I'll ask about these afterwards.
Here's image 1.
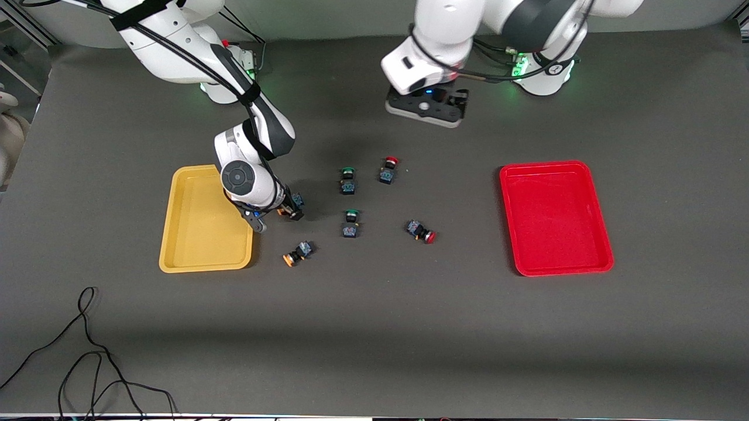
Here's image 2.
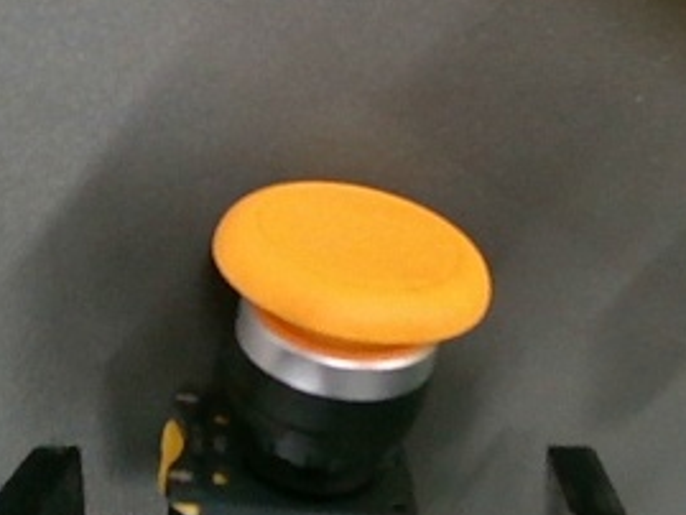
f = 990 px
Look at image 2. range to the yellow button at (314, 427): 5 inches
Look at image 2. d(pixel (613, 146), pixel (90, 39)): 3 inches
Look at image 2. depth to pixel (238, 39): 6 inches
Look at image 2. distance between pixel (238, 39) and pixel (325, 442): 2 inches
